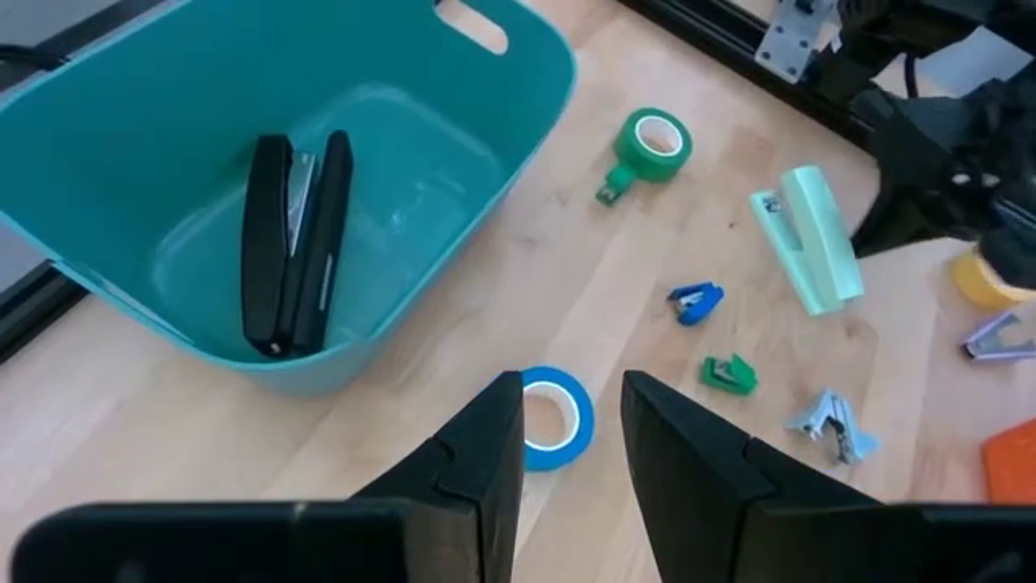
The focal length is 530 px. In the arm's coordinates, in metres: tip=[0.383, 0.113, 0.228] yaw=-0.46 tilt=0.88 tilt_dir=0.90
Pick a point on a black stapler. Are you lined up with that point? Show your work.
Black stapler: at (298, 243)
Going straight down, the gripper lands at: (445, 513)
Gap right in the picture ≈ -0.105 m
Gap up in the picture ≈ 0.149 m
Picture right, in the arm's axes = (cos(yaw), sin(yaw)) = (cos(-0.46), sin(-0.46)) = (0.896, -0.444)
Picture up, in the arm's axes = (-sin(yaw), cos(yaw)) = (0.444, 0.896)
Move = gap right * picture right + gap up * picture up = -0.105 * (0.896, -0.444) + 0.149 * (0.444, 0.896) = (-0.028, 0.180) m
Target = tip + move = (0.383, 0.113) + (-0.028, 0.180) = (0.355, 0.293) m
Length of the move = sqrt((-0.028)^2 + 0.180^2) = 0.182 m
Lined up (within 0.02 m)? 0.182 >= 0.02, so no
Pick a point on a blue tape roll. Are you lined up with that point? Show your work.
Blue tape roll: at (557, 425)
Going straight down, the gripper lands at: (445, 513)
Gap right in the picture ≈ 0.067 m
Gap up in the picture ≈ 0.052 m
Picture right, in the arm's axes = (cos(yaw), sin(yaw)) = (cos(-0.46), sin(-0.46)) = (0.896, -0.444)
Picture up, in the arm's axes = (-sin(yaw), cos(yaw)) = (0.444, 0.896)
Move = gap right * picture right + gap up * picture up = 0.067 * (0.896, -0.444) + 0.052 * (0.444, 0.896) = (0.083, 0.017) m
Target = tip + move = (0.383, 0.113) + (0.083, 0.017) = (0.466, 0.130) m
Length of the move = sqrt(0.083^2 + 0.017^2) = 0.085 m
Lined up (within 0.02 m)? 0.085 >= 0.02, so no
